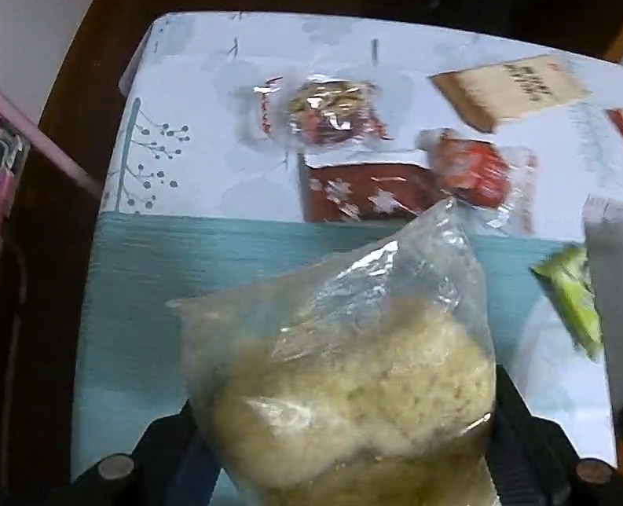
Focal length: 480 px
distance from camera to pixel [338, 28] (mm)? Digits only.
365
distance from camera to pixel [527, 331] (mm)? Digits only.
280
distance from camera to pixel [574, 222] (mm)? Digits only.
311
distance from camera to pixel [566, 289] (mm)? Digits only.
275
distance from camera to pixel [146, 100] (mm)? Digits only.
330
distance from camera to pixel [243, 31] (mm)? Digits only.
359
